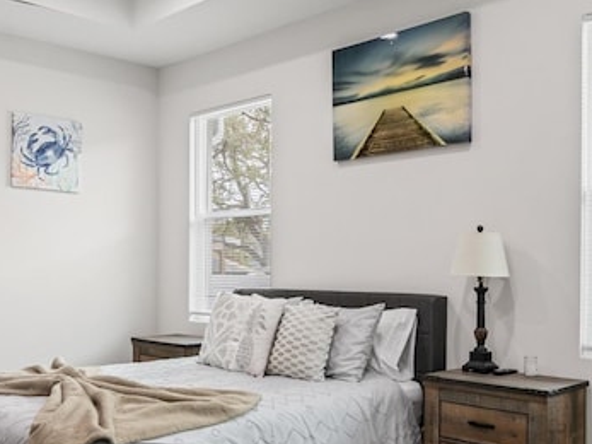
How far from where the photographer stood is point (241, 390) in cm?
314

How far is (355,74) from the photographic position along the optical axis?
4133mm

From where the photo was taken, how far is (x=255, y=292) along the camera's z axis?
4502mm

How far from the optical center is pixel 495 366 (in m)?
3.25

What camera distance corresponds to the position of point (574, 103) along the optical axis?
10.6 ft

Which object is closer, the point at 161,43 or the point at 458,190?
the point at 458,190

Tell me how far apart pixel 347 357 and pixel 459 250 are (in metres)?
0.77

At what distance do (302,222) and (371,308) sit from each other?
990 millimetres

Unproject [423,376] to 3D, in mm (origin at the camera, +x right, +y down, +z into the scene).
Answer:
(602, 728, 3291)

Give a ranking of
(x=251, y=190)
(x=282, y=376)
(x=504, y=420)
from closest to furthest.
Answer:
(x=504, y=420), (x=282, y=376), (x=251, y=190)

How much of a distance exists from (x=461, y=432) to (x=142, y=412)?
1.41 meters

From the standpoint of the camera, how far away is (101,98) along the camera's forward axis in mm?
5317

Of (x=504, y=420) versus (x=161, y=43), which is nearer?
(x=504, y=420)

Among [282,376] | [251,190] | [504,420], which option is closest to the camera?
[504,420]

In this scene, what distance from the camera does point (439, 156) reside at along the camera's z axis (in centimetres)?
374

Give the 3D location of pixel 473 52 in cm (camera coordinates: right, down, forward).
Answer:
(89, -85, 363)

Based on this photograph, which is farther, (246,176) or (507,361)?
(246,176)

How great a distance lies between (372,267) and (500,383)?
48.8 inches

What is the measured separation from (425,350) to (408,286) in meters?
0.43

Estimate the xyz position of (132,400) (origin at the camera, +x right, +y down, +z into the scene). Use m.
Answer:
(-0.64, 0.70, 2.72)

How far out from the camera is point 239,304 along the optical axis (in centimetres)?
398

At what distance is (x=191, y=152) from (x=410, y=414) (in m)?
2.83

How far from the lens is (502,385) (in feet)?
9.59
